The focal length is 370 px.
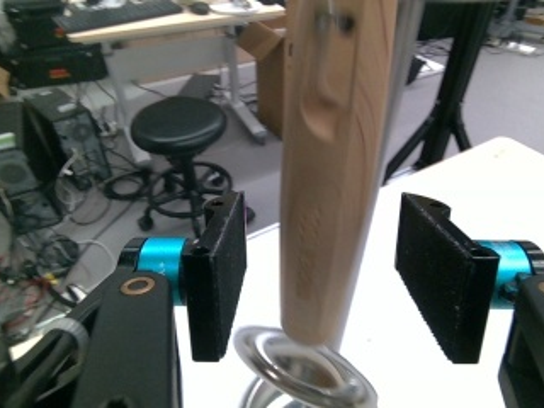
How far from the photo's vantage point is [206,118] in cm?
122.9

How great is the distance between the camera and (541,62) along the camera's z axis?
265.0 cm

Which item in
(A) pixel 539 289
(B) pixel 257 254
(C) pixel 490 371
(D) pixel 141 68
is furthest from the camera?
(D) pixel 141 68

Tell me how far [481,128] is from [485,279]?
2.260 meters

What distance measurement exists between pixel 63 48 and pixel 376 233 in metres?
2.466

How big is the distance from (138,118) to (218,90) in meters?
1.154

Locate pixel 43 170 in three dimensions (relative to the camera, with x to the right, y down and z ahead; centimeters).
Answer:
(-83.8, -12.2, 138.3)

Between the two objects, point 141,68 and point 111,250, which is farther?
point 141,68

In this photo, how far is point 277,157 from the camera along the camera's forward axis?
180.6 centimetres

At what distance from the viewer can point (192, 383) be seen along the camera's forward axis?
0.397 m

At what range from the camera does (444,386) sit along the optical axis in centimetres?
38.4

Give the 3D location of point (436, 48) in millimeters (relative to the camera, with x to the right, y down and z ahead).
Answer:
(1303, -1236, 2860)

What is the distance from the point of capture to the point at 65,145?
1.474 metres

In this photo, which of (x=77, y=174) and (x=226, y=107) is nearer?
(x=77, y=174)

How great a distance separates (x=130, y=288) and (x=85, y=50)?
2681 millimetres

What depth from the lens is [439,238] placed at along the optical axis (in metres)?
0.083

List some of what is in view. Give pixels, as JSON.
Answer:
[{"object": "shiny metal ring", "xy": [301, 368]}]

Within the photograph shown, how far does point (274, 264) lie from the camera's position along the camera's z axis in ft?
1.692
